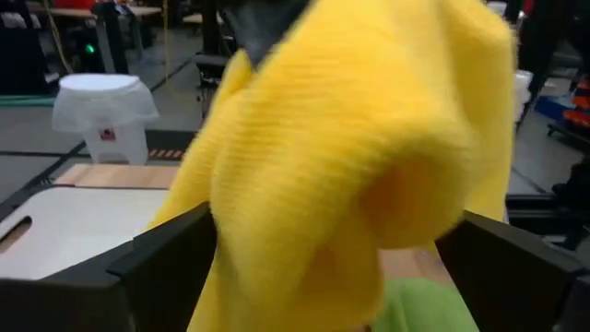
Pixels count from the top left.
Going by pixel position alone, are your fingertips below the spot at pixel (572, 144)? Yes.
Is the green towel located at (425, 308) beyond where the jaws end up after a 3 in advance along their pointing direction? yes
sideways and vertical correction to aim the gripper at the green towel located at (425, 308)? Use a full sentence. 4.6 in to the right and 6.9 in down should do it.
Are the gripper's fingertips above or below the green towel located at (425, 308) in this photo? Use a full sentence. In the photo, the gripper's fingertips are above the green towel located at (425, 308).
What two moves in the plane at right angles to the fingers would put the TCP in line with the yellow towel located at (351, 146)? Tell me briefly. Adjust 0.1 in to the right and 1.5 in up.
